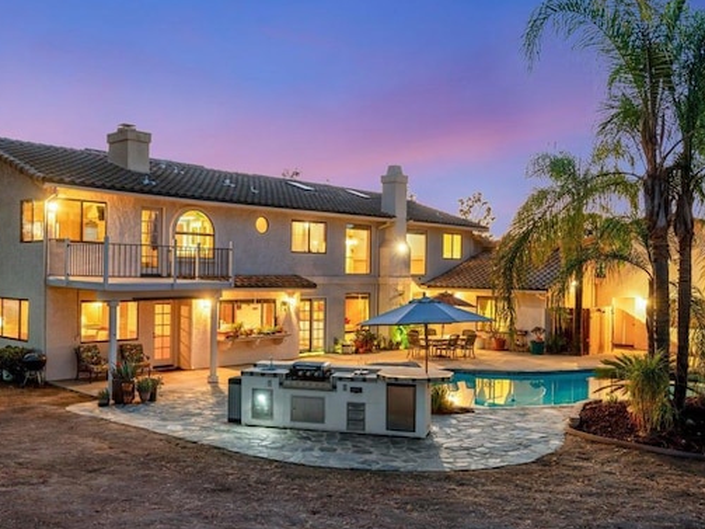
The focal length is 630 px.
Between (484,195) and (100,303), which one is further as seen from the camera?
(484,195)

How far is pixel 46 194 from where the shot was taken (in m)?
16.6

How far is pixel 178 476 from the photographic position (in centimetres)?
891

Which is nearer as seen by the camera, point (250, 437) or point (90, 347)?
point (250, 437)

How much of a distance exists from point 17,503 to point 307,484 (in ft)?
12.0

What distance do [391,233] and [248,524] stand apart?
19.4 meters

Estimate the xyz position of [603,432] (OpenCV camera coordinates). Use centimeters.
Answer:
(455, 306, 1166)

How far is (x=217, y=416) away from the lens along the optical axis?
1305cm

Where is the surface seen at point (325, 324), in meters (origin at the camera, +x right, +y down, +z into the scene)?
(-1.01, 2.28, 23.82)

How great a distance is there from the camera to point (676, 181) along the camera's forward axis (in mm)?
11681

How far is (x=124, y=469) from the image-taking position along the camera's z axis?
918 cm

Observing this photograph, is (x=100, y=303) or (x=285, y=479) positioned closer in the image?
(x=285, y=479)

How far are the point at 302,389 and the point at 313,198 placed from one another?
14050 millimetres

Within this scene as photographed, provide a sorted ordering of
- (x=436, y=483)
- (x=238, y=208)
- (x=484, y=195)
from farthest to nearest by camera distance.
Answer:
(x=484, y=195)
(x=238, y=208)
(x=436, y=483)

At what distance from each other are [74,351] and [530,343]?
53.0 ft

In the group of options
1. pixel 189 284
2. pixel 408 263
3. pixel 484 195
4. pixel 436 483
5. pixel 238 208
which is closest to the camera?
pixel 436 483

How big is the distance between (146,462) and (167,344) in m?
10.1

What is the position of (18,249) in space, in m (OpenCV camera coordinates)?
(-9.60, -0.44, 17.81)

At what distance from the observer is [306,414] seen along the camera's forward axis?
469 inches

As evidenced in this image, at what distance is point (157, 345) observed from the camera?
19.1 meters

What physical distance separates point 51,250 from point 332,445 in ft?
33.7

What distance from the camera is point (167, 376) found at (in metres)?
17.9

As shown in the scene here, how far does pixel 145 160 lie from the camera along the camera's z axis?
1995cm
